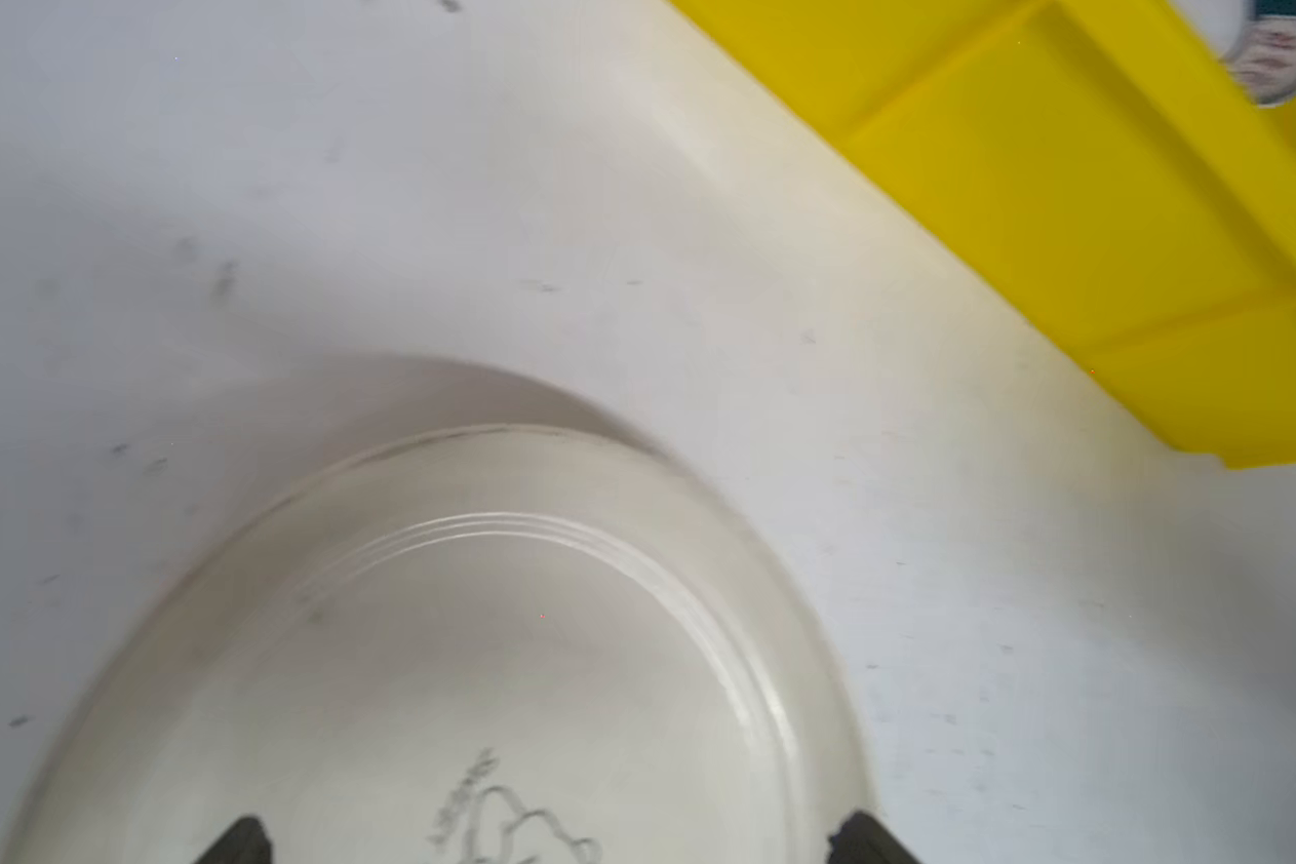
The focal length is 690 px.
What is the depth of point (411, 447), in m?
0.18
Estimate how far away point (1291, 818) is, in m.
0.32
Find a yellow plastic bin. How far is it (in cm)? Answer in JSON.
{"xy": [1061, 171], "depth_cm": 23.9}
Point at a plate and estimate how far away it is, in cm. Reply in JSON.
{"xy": [473, 662], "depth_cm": 17.5}
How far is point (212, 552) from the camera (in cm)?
15.4
